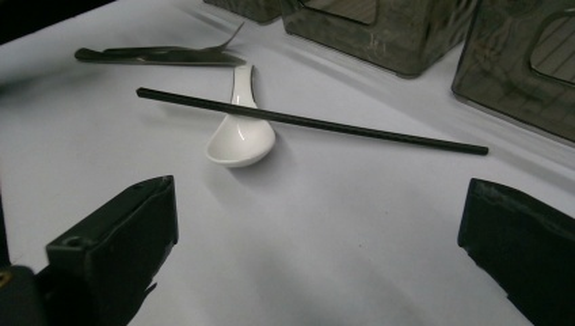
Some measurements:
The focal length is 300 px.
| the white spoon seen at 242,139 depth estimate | 20 centimetres |
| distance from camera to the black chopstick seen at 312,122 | 19 centimetres |
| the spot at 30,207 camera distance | 20 centimetres |
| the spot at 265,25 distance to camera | 31 centimetres |
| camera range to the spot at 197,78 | 27 centimetres |
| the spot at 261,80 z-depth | 25 centimetres |
